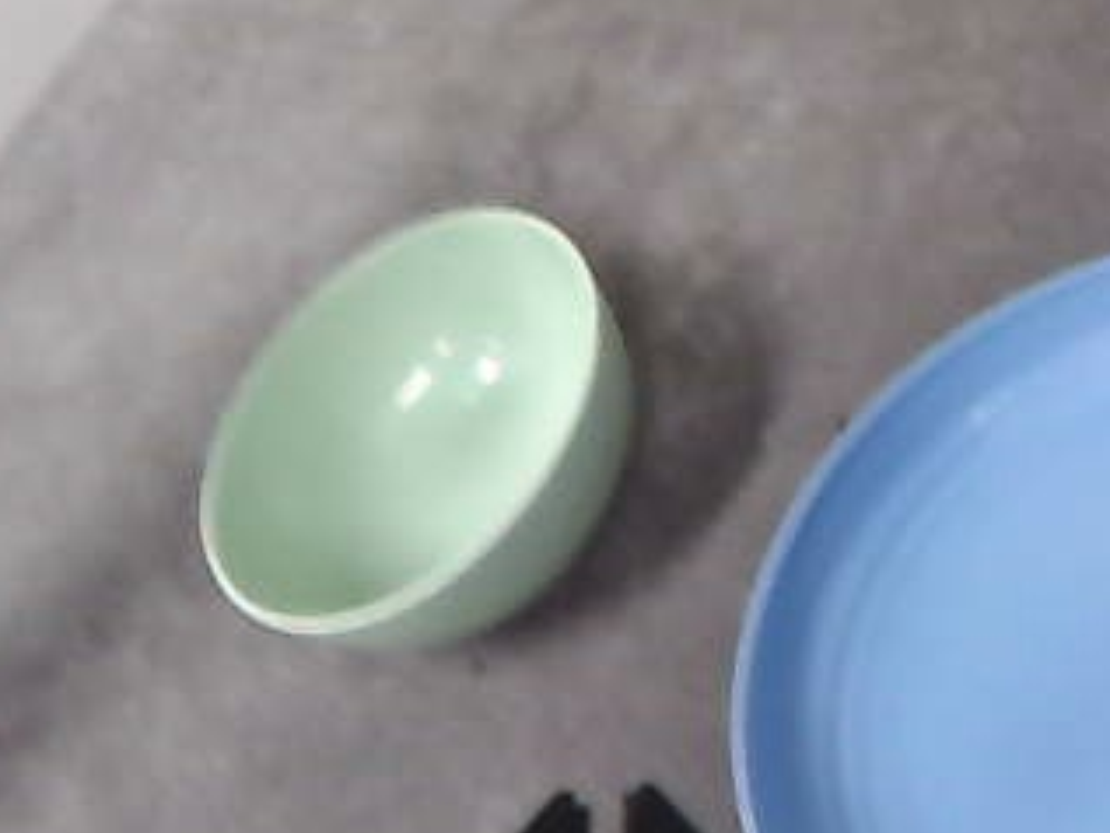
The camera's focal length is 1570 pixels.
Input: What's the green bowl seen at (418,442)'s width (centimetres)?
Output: Approximately 13.0 cm.
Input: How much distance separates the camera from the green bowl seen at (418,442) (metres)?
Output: Approximately 0.497 m.
